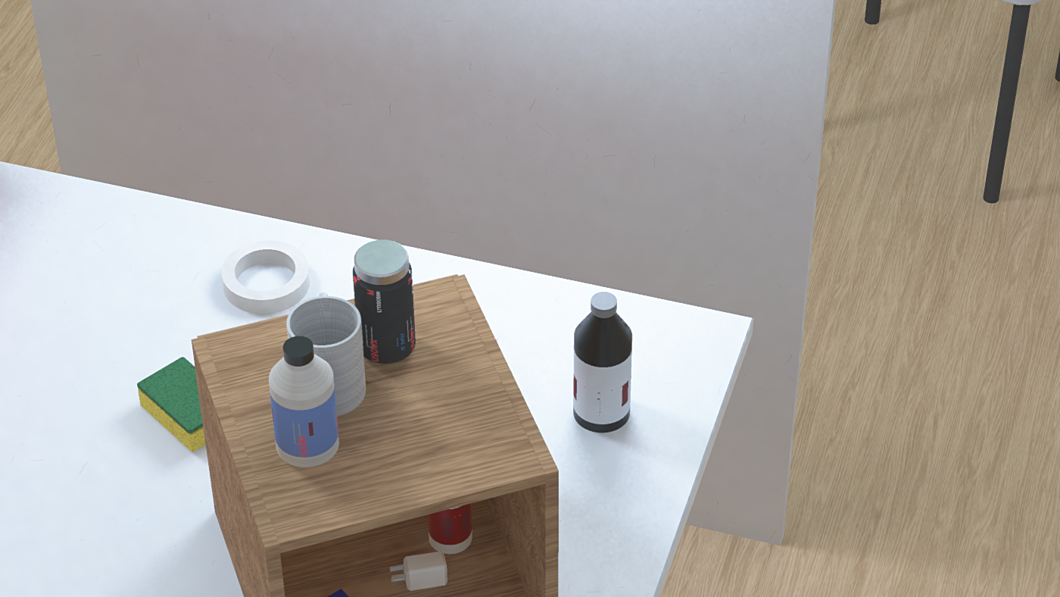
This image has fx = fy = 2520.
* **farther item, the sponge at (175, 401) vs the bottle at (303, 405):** The sponge
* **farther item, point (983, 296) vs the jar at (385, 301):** Point (983, 296)
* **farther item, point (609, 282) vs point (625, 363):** Point (609, 282)
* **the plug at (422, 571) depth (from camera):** 9.0 feet
